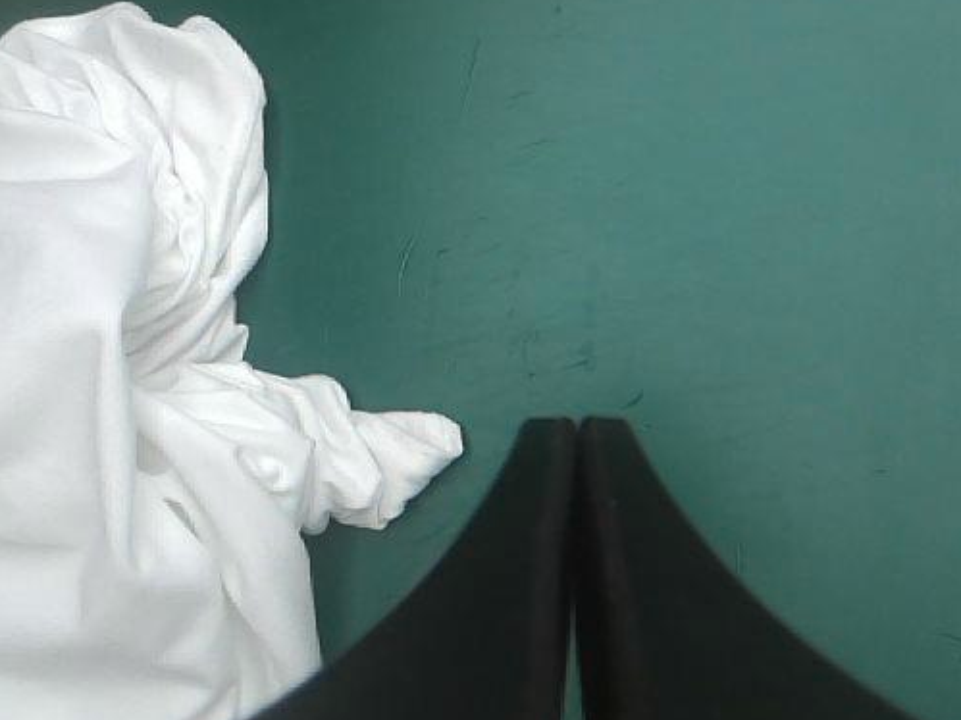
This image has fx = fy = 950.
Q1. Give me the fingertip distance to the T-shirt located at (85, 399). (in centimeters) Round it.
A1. Close to 24 centimetres.

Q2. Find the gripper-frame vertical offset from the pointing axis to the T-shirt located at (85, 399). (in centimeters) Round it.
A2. Shift 8 centimetres down.

